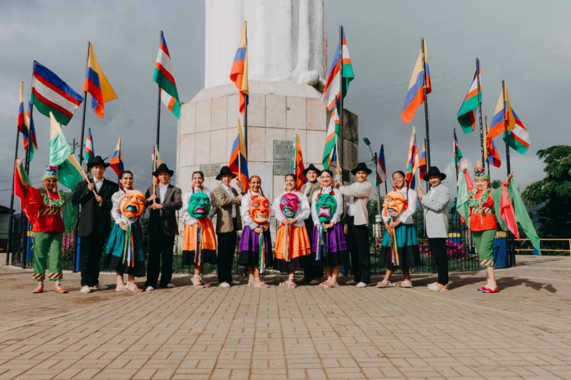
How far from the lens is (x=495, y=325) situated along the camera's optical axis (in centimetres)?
430

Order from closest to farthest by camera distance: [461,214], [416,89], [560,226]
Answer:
[461,214]
[416,89]
[560,226]

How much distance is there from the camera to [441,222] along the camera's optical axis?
712 centimetres

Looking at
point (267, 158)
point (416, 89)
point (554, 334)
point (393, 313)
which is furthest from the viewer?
point (267, 158)

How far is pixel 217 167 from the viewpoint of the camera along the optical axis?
11977 millimetres

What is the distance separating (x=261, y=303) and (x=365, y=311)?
1.39 m

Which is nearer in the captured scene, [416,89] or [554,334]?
[554,334]

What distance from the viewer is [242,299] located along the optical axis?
19.6 ft

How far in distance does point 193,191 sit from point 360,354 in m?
4.81

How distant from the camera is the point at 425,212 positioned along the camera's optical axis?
7.32 meters

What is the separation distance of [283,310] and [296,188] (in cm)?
436

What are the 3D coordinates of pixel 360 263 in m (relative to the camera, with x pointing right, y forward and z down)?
(1.30, 7.51, 1.27)

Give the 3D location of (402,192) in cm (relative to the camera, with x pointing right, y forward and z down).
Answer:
(202, 750, 4)

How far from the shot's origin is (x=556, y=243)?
28766mm

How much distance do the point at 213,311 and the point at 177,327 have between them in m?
0.86

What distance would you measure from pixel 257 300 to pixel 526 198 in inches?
1290

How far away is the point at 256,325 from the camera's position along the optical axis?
14.0ft

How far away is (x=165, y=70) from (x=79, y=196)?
3839 mm

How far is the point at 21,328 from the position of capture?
411cm

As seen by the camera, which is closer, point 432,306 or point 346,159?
point 432,306

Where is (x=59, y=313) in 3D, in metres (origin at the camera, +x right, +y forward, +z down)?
(-2.61, 5.03, 1.42)

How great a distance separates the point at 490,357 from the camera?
125 inches

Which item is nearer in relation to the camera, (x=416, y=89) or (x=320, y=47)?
(x=416, y=89)
